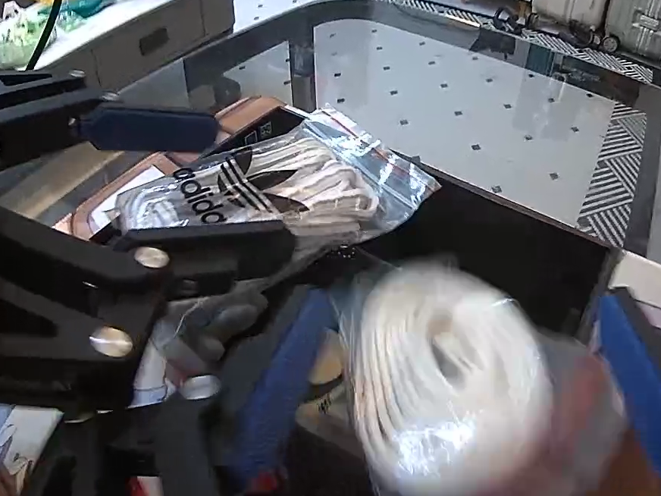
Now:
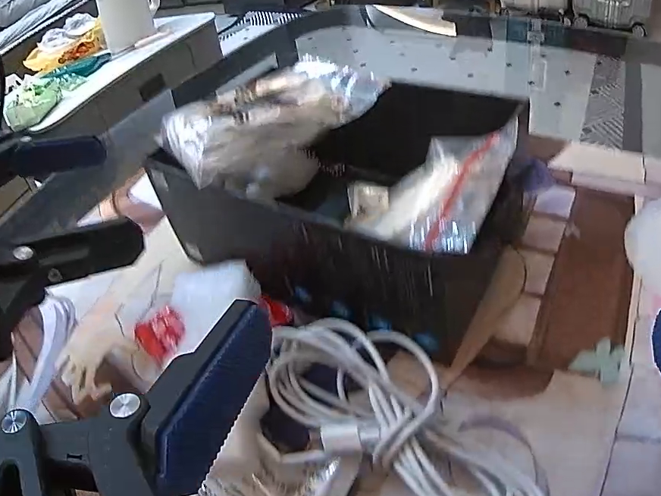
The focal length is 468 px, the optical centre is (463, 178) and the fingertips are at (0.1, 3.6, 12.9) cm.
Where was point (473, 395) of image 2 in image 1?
out of view
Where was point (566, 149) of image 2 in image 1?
[623, 261]
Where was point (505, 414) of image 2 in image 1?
out of view
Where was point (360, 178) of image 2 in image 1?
[369, 271]
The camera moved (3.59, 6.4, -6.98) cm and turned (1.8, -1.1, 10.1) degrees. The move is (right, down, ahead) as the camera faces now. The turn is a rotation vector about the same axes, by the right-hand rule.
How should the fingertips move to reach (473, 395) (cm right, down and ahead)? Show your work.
Same point in image 1: out of view, so can't triangulate
Depth ≈ 19.0 cm
Right of the camera ≈ 0.4 cm
Down from the camera ≈ 9.6 cm
From the fingertips = (right, down, depth) − fingertips = (0.4, 9.6, 19.0) − (0.1, 3.6, 12.9) = (0.3, 6.0, 6.1) cm
Between the fingers? no
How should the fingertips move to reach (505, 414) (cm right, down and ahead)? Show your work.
Same point in image 1: out of view, so can't triangulate
Depth ≈ 18.3 cm
Right of the camera ≈ 1.8 cm
Down from the camera ≈ 10.2 cm
From the fingertips = (right, down, depth) − fingertips = (1.8, 10.2, 18.3) − (0.1, 3.6, 12.9) = (1.7, 6.6, 5.4) cm
Between the fingers? no
